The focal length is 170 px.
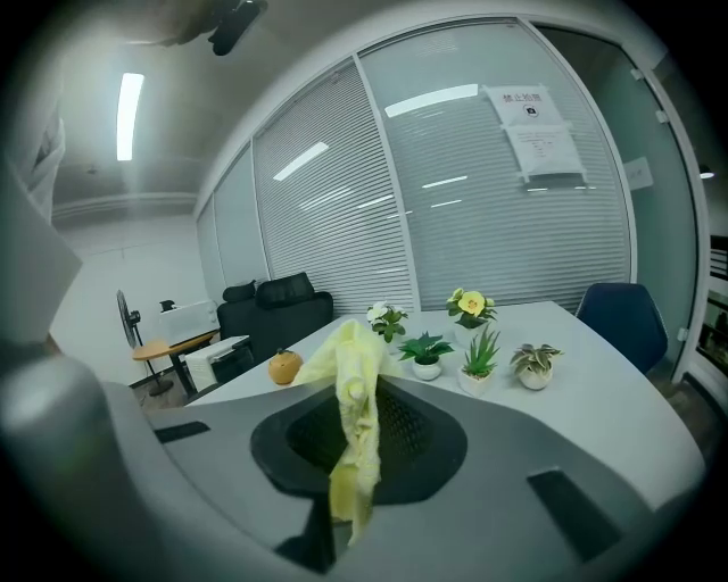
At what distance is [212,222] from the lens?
5.764 feet

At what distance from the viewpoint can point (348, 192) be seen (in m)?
0.83

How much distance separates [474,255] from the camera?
0.64 m

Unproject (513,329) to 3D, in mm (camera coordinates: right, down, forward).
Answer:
(457, 122, 411)

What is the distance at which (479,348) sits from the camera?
9.74 inches

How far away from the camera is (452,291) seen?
710 mm

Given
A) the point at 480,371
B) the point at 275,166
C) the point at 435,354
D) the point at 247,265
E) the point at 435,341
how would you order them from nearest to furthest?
the point at 480,371 → the point at 435,354 → the point at 435,341 → the point at 275,166 → the point at 247,265

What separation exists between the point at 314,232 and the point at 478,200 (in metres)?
0.87

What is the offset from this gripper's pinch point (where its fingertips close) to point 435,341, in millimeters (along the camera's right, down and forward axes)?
(164, 61, 238)

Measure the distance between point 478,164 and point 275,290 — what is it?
119.5cm

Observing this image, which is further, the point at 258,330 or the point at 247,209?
the point at 247,209

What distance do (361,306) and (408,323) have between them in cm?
33.8

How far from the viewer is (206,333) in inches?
41.54

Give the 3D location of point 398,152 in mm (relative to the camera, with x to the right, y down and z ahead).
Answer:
(171, -642, 673)

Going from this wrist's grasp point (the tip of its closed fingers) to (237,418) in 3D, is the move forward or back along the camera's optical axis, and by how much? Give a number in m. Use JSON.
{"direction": "back", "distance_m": 0.062}

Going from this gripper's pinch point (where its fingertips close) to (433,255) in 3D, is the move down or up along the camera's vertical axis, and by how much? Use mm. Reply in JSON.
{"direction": "up", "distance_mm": 202}

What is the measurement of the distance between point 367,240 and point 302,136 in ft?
2.92

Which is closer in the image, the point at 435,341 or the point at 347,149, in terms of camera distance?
the point at 435,341

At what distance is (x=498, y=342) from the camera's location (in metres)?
0.38

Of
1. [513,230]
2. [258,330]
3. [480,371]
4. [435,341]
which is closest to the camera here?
[480,371]

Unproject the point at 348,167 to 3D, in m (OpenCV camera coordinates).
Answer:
(-0.073, -0.642, 0.794)

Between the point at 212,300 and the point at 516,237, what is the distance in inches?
78.22

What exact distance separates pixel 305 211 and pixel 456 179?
848mm

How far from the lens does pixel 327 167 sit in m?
0.85

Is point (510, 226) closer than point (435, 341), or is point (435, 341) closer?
point (435, 341)

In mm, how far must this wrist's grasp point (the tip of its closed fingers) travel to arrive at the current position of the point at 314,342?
588

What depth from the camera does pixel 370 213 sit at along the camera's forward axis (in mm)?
799
